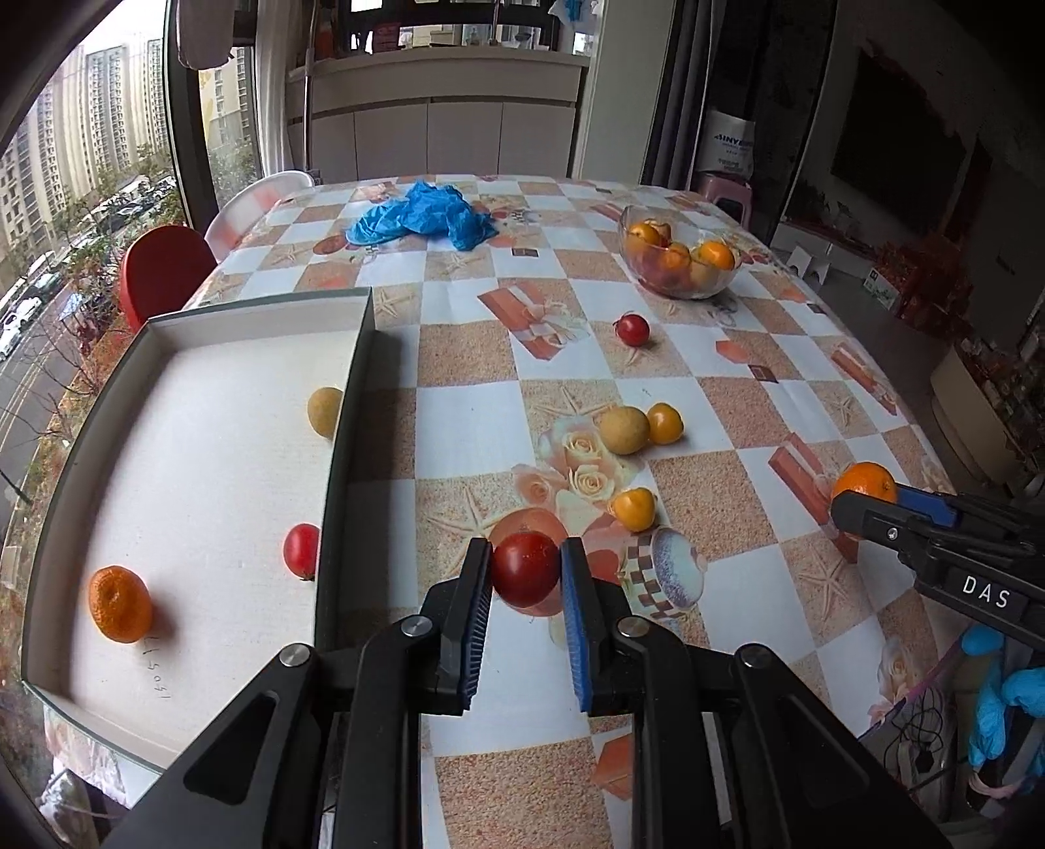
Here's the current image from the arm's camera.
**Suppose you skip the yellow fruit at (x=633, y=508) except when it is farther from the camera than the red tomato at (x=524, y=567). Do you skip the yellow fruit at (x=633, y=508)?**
no

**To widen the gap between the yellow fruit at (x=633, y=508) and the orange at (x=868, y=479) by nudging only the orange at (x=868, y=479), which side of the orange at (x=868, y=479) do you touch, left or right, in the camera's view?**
left

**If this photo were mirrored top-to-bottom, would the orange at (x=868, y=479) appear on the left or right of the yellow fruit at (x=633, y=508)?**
right

